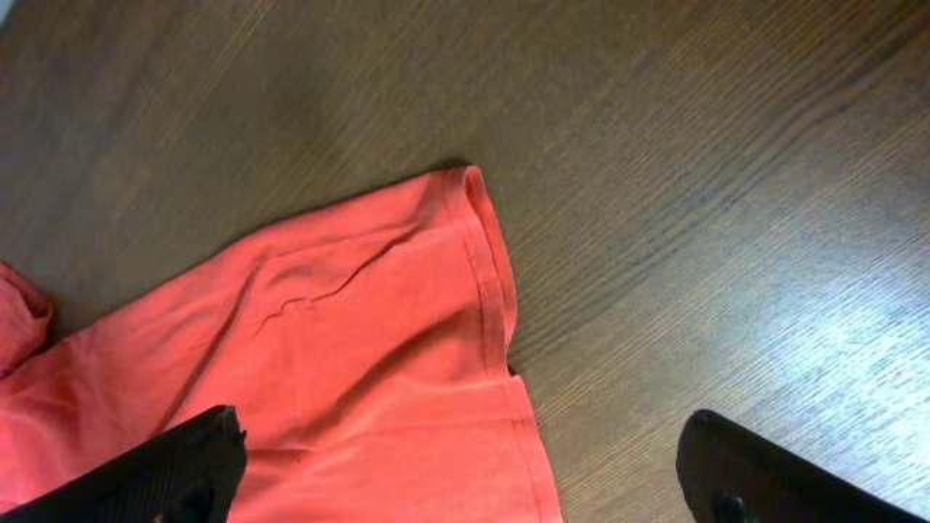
how much do we shift the wrist sideways to center the fingers on the shirt at (x=472, y=191)
(Unit: millimetres) No need to be exact.
Right: 6 millimeters.
How far must the end effector move forward until its tips are level with the shirt at (x=472, y=191)? (Unit: millimetres) No need to be exact.
200 millimeters.
